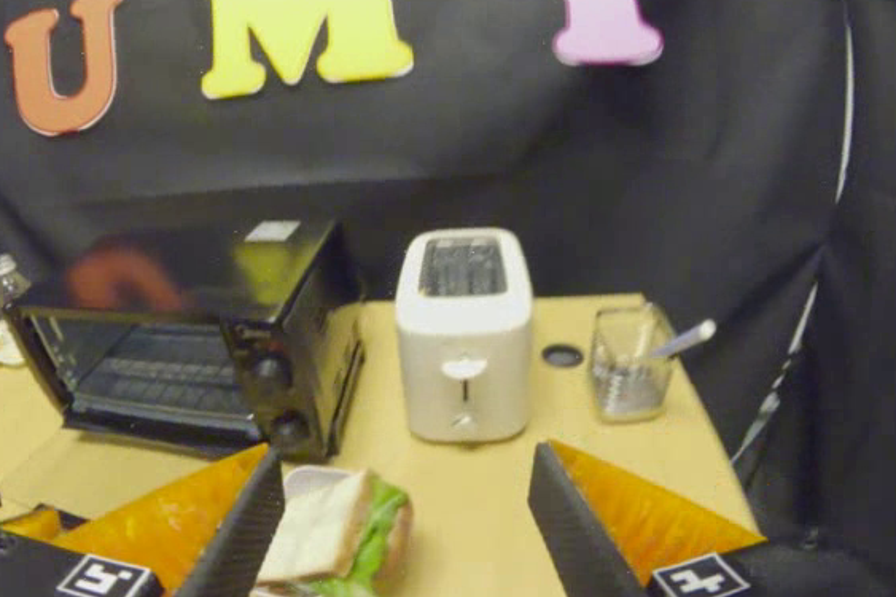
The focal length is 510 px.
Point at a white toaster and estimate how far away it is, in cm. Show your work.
Pixel: (467, 293)
Opposite edges: (398, 335), (529, 335)
Apparent size = 529 − 398 = 131 px
Physical size ≈ 10.7 cm
Distance from the camera = focal length × physical size / apparent size = 510 × 10.7 / 131 = 41.7 cm
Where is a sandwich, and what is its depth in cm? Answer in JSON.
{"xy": [346, 527], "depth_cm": 25.9}
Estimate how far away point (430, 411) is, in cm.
44.0
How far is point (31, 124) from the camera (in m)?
0.840
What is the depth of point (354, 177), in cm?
78.8
